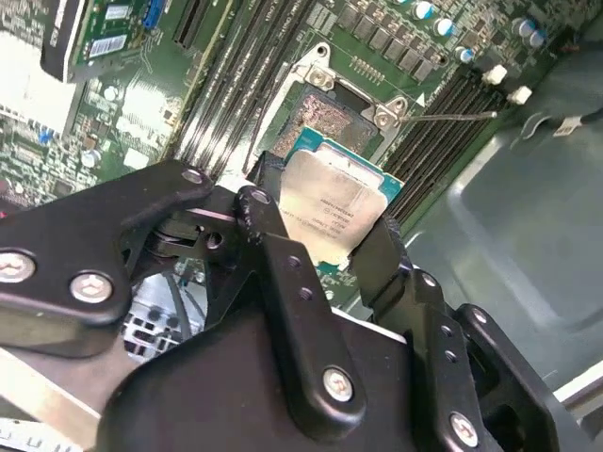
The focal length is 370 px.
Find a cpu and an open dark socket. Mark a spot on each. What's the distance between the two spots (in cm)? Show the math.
Cpu: at (332, 203), depth ~ 14.7 cm
Open dark socket: at (330, 118), depth ~ 22.6 cm
Offset across the image ~ 5.6 cm
Depth offset = 22.6 - 14.7 = 7.9 cm
Distance = sqrt(offset across the image**2 + depth offset**2) = sqrt(5.6**2 + 7.9**2) = 9.7 cm
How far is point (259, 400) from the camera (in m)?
0.062
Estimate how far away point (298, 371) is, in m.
0.063
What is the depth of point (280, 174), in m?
0.138
